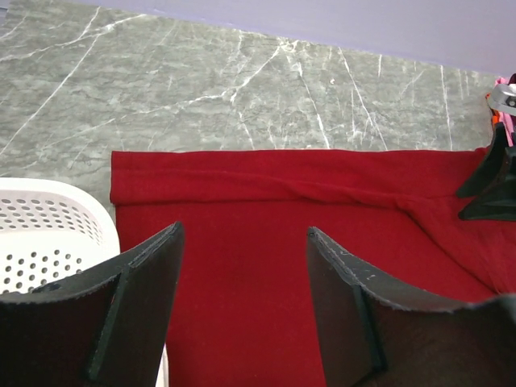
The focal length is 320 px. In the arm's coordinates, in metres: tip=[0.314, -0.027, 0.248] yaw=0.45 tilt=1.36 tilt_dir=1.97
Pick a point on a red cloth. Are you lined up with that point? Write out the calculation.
Red cloth: pixel (246, 205)
Where the gripper would land, going straight down: (199, 302)
Offset right in the image ≈ 0.049 m
Offset up in the image ≈ 0.123 m
Image right, in the arm's axes = (cos(yaw), sin(yaw)) = (cos(0.45), sin(0.45)) = (0.900, 0.435)
Image up, in the arm's axes = (-sin(yaw), cos(yaw)) = (-0.435, 0.900)
Move = offset right * image right + offset up * image up = 0.049 * (0.900, 0.435) + 0.123 * (-0.435, 0.900) = (-0.009, 0.132) m
New position = tip + move = (0.314, -0.027) + (-0.009, 0.132) = (0.305, 0.105) m
Distance to move = sqrt((-0.009)^2 + 0.132^2) = 0.132 m
Lined up (within 0.02 m)? 0.132 >= 0.02, so no
